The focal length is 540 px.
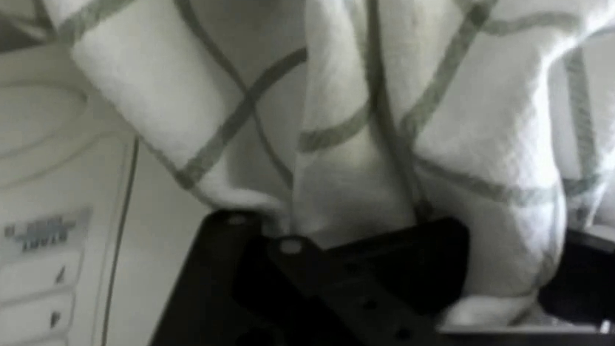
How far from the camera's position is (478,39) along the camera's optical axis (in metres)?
0.12

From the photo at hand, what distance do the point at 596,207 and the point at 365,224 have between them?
56mm

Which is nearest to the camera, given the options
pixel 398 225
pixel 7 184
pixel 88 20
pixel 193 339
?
pixel 193 339

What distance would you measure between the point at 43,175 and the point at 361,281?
11.7 centimetres

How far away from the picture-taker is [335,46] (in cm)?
11.7

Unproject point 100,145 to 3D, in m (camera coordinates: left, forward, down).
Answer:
(0.064, 0.174, -0.009)

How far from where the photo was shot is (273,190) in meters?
0.14

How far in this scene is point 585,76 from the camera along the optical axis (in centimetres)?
11.4

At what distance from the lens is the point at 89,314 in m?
0.15

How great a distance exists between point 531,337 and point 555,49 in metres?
0.06

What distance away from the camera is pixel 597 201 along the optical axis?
0.12 metres

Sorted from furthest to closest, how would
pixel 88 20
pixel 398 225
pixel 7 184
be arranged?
pixel 7 184 → pixel 398 225 → pixel 88 20

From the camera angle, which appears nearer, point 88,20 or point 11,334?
point 88,20

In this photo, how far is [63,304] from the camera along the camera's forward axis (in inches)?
6.15

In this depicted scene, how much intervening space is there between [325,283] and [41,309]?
3.77 inches

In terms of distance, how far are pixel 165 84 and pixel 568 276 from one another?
0.339 ft

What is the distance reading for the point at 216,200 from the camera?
132mm

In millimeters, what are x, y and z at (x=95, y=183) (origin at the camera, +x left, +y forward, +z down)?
(64, 169, 3)

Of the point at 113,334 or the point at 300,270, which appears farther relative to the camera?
the point at 113,334

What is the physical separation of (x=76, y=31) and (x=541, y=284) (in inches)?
4.64

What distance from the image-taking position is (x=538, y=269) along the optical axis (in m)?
0.12

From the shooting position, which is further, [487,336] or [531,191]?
[531,191]

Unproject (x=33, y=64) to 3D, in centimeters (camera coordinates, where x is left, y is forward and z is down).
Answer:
(9.1, 18.6, -3.6)
